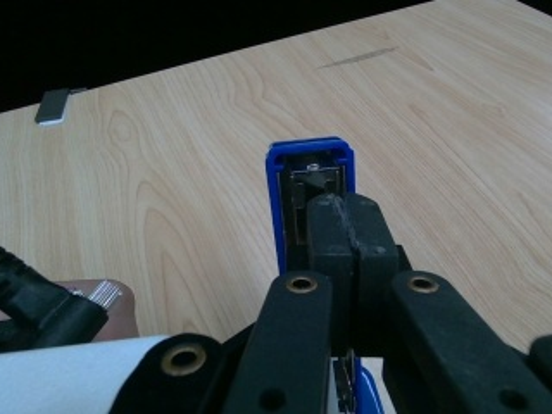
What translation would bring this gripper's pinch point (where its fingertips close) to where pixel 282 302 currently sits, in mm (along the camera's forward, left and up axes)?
(-46, 18, -10)

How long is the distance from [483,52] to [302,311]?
0.398m

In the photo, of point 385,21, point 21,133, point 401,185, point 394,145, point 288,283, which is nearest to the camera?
point 288,283

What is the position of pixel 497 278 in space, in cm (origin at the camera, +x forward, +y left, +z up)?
(20.2, -12.6, -4.1)

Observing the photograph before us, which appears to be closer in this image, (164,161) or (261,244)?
(261,244)

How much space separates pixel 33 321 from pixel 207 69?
1.094 feet

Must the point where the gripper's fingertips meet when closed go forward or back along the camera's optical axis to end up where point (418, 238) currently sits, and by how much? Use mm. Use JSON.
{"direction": "forward", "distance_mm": 113}

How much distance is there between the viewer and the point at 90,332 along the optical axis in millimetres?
77

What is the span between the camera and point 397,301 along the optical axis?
0.066 meters

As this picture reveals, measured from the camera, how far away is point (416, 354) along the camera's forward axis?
2.24 inches

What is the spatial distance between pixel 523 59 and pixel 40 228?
0.433 metres

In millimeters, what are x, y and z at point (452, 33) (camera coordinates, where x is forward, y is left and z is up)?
(385, -190, 186)

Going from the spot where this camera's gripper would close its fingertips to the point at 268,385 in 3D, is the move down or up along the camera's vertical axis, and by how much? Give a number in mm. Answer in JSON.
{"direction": "down", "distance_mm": 17}

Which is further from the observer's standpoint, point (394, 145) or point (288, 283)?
point (394, 145)

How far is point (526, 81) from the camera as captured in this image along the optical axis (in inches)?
12.60

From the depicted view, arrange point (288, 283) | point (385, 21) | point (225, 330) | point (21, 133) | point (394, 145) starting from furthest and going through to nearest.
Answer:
point (385, 21)
point (21, 133)
point (394, 145)
point (225, 330)
point (288, 283)

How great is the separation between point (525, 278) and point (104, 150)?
0.994 feet

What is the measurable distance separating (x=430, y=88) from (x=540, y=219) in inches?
6.07

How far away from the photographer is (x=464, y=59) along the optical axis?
1.150 feet

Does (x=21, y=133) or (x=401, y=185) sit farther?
(x=21, y=133)

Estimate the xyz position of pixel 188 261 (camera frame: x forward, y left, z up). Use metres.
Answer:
(0.230, 0.051, -0.033)

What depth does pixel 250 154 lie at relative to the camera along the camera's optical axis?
286 millimetres

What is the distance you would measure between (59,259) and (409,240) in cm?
21.4

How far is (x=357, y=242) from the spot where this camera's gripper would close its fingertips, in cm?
3.2

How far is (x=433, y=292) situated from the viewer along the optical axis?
6.6 centimetres

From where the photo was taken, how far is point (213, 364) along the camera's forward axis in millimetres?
55

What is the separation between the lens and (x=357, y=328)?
7.7cm
